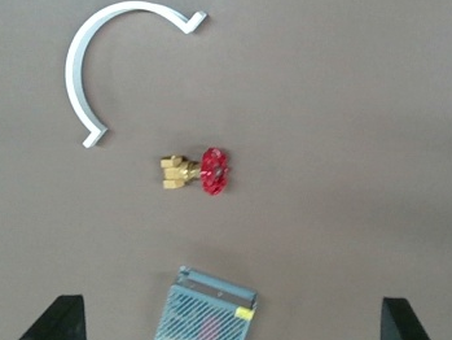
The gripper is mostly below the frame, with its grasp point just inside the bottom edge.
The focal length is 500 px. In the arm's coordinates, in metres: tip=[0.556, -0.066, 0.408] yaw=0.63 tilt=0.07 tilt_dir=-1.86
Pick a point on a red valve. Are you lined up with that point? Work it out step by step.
Red valve: pixel (215, 161)
Going straight down, the gripper lands at: (276, 142)
Offset right in the picture ≈ -0.065 m
Offset up in the picture ≈ -0.014 m
Picture right, in the arm's axes = (cos(yaw), sin(yaw)) = (cos(0.63), sin(0.63)) = (0.808, 0.589)
Picture up, in the arm's axes = (-sin(yaw), cos(yaw)) = (-0.589, 0.808)
Move = offset right × picture right + offset up × picture up = -0.065 × (0.808, 0.589) + (-0.014) × (-0.589, 0.808) = (-0.044, -0.050) m
Target = tip + move = (0.556, -0.066) + (-0.044, -0.050) = (0.512, -0.116) m
Length of the move = √((-0.044)² + (-0.050)²) = 0.067 m
Lined up (within 0.02 m)? 0.067 ≥ 0.02, so no
